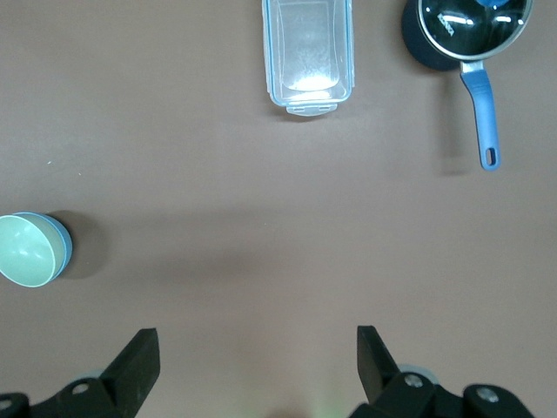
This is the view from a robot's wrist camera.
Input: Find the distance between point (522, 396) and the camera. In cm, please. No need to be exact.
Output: approx. 70 cm
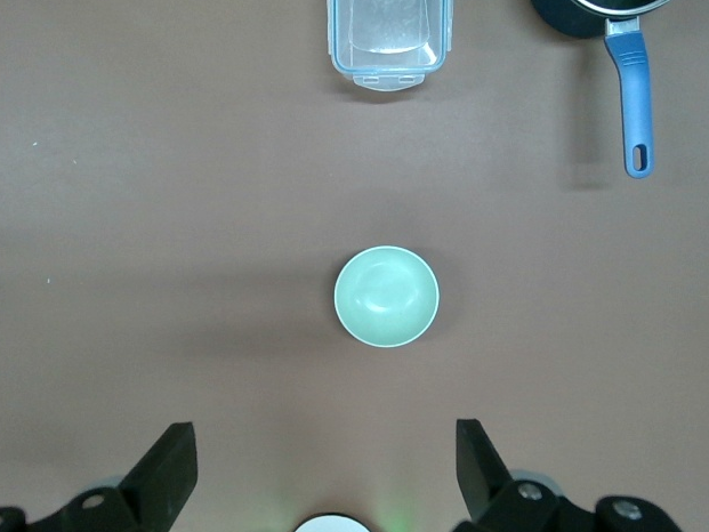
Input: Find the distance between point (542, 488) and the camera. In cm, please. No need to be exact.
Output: approx. 10 cm
